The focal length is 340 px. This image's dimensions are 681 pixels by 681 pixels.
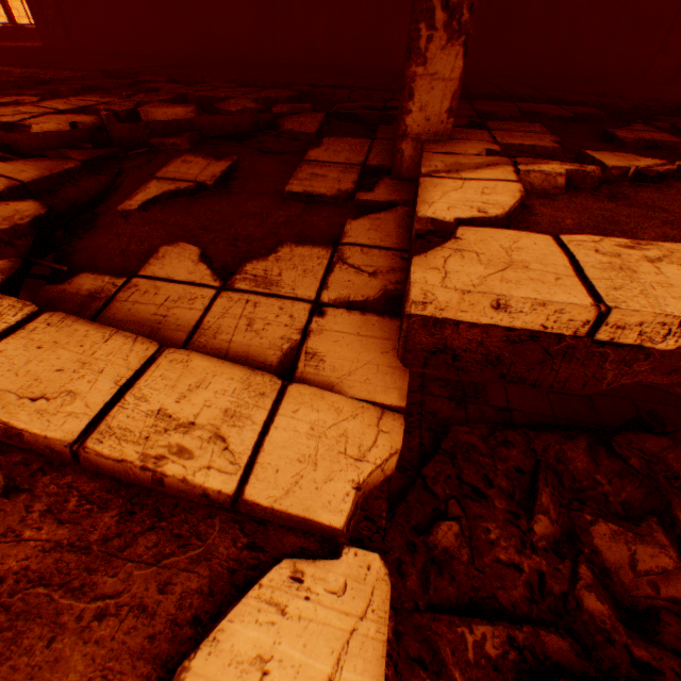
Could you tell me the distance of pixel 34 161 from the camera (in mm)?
2645

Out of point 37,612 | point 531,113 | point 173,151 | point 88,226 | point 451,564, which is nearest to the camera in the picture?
point 37,612

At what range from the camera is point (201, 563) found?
3.38 feet

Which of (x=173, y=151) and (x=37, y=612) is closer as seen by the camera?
(x=37, y=612)

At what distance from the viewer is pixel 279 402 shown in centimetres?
142

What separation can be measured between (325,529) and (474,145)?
103 inches

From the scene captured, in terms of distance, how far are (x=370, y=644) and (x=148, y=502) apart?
31.9 inches

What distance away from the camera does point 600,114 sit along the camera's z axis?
4160 mm

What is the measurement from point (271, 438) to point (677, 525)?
11.3 feet

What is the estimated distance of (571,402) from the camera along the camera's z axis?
452cm

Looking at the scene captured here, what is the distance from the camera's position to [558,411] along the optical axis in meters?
4.41

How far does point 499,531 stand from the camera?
2871mm

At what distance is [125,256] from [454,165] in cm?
219

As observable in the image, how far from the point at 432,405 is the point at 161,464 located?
375cm

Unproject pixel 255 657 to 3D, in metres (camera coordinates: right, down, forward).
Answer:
(-0.21, 0.79, 0.85)

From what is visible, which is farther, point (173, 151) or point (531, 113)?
point (531, 113)

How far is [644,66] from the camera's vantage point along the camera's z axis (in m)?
7.47

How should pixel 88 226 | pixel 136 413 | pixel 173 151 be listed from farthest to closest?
pixel 173 151
pixel 88 226
pixel 136 413

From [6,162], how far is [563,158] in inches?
164

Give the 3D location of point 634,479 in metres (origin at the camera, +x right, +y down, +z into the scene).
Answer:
(2.52, 1.19, 2.91)

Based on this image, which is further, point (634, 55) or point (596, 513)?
point (634, 55)

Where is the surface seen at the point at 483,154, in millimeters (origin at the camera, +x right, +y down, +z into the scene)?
(931, -1208, 2215)

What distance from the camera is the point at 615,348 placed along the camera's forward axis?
3.37 ft
